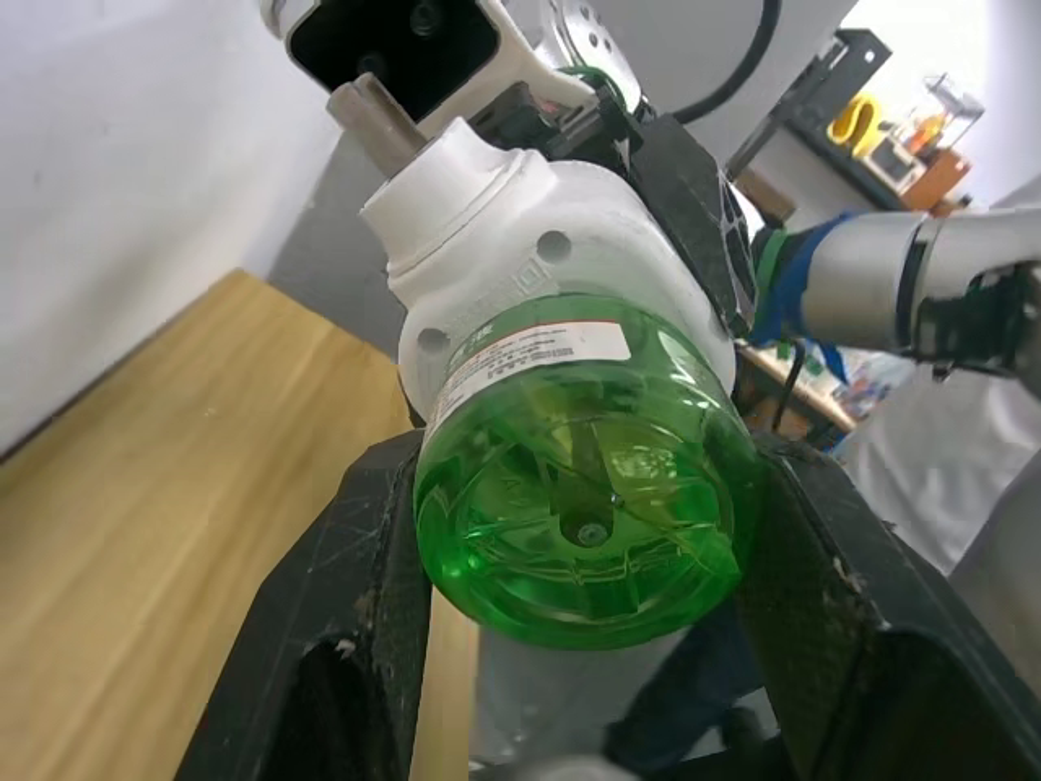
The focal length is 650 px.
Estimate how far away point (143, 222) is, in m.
0.311
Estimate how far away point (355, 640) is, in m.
0.058
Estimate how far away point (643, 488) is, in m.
0.073
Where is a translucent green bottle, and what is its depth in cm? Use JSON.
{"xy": [588, 475], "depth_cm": 7.2}
